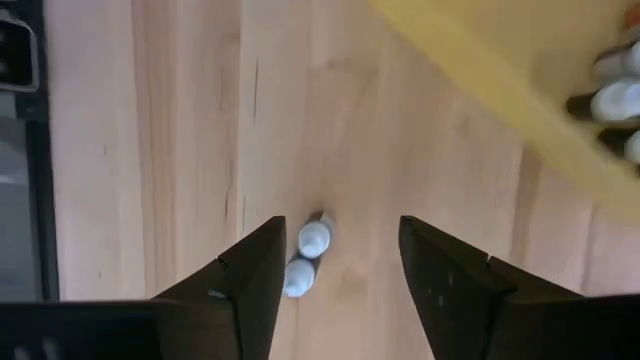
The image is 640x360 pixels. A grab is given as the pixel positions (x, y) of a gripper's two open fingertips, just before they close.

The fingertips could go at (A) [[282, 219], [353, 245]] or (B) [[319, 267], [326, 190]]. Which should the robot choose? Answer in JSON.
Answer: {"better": "A", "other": "blocked"}

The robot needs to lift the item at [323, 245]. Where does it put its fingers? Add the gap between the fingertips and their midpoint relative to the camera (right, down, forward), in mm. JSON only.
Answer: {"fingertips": [[290, 215], [347, 242]], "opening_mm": 39, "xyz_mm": [0, 30, 203]}

